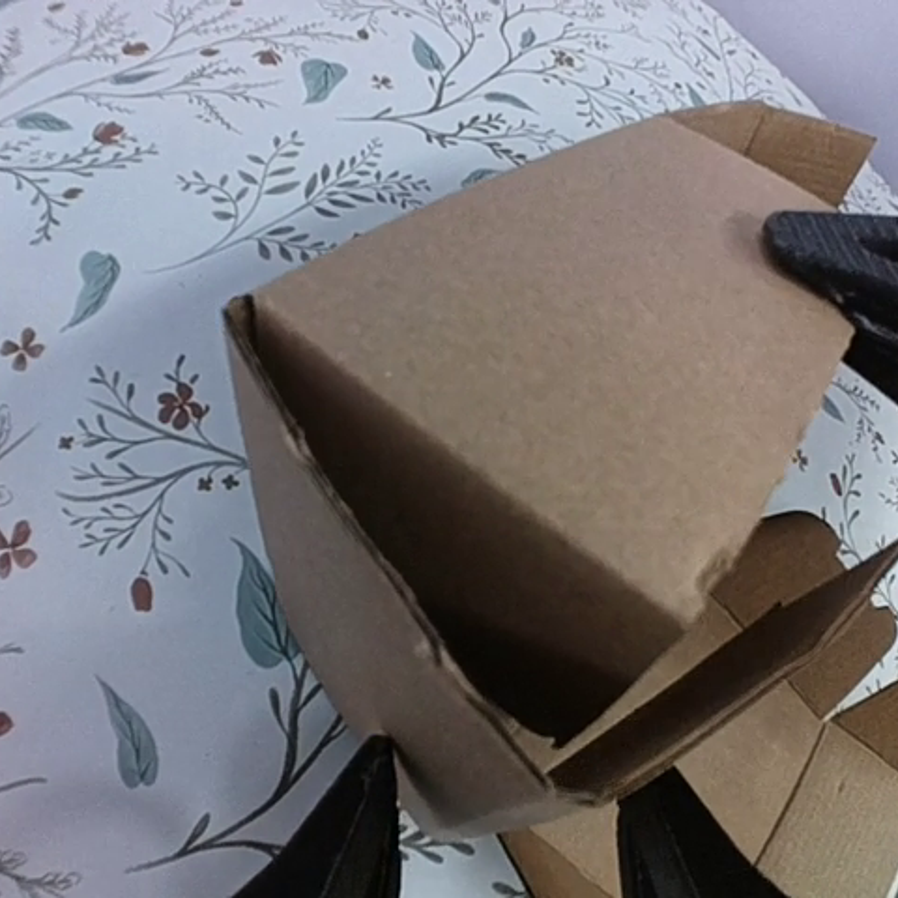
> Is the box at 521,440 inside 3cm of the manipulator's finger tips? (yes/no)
No.
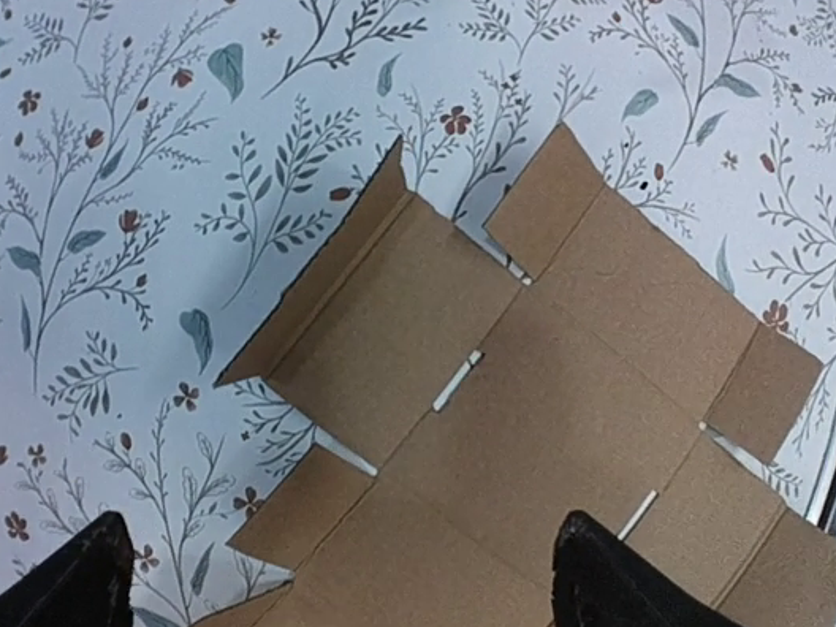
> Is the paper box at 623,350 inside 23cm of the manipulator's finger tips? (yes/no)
Yes.
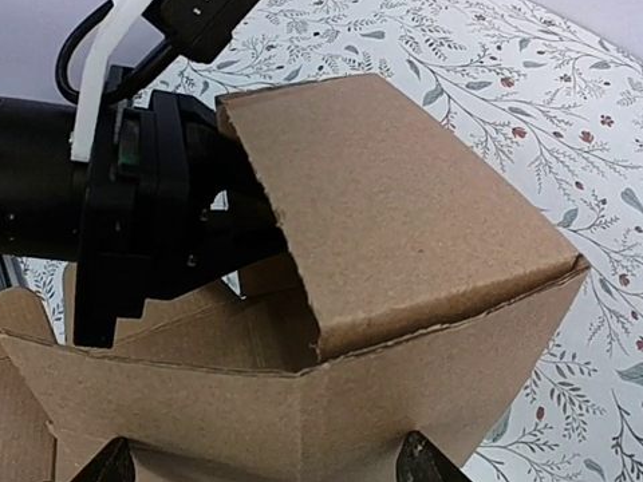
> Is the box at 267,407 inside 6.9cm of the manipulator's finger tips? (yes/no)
Yes.
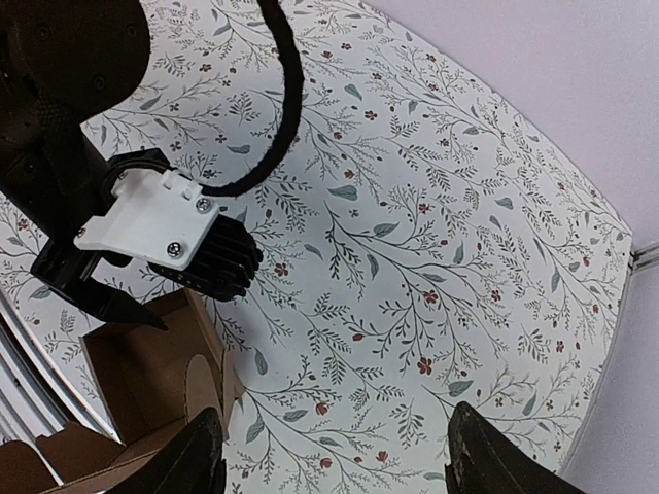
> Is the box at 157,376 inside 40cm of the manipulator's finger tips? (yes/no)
Yes.
